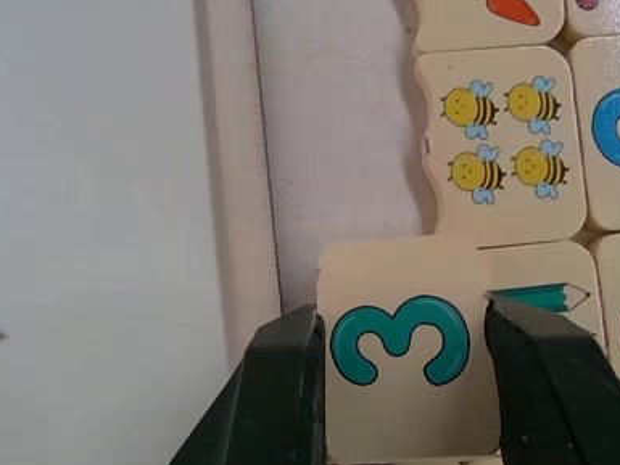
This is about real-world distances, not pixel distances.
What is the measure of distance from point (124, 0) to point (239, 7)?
0.069 ft

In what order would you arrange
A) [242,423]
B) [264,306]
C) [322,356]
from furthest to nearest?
[264,306] > [322,356] > [242,423]

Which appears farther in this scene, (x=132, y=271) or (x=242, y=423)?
(x=132, y=271)

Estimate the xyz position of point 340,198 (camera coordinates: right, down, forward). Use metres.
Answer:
(0.005, -0.006, 0.113)

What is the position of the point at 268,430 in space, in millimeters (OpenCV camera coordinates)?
(-4, 21, 66)

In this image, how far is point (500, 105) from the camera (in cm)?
11.3

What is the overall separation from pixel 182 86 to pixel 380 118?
36 millimetres

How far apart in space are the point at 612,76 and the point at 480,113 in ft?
0.084

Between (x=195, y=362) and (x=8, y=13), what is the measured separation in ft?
0.236

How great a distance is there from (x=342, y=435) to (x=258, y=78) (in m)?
0.064

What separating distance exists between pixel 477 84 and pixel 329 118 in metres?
0.027

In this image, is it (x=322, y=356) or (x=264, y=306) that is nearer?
(x=322, y=356)

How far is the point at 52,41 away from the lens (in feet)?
0.389

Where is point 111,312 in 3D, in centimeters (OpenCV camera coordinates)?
(-3.5, 1.4, 11.3)

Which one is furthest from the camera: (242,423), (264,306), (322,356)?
(264,306)

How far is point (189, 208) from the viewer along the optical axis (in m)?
0.114

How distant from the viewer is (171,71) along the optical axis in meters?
0.118

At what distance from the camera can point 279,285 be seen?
11.1 centimetres

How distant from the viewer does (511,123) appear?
0.368 feet

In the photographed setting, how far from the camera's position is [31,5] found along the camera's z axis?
11.9 cm

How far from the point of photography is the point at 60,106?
0.117 m

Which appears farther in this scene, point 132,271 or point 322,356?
point 132,271

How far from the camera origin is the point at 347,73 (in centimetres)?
11.6
